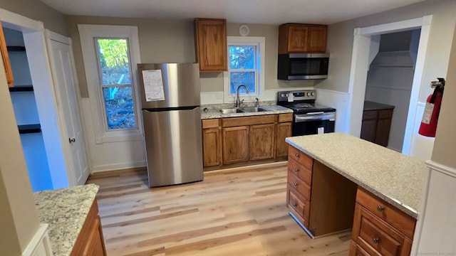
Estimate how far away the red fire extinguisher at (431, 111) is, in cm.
156.0
